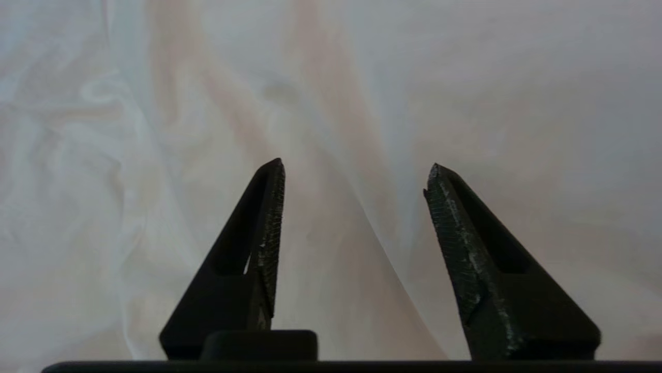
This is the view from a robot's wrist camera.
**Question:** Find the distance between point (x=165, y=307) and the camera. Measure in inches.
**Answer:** About 9.0 inches

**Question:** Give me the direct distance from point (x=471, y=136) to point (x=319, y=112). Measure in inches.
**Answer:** About 4.7 inches

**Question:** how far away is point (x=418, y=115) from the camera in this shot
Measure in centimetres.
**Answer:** About 25.6 centimetres

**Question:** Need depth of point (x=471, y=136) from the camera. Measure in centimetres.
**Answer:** About 24.0 centimetres

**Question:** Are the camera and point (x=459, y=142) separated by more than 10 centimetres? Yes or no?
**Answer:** Yes

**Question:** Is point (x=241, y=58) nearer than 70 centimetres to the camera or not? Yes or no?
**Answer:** Yes

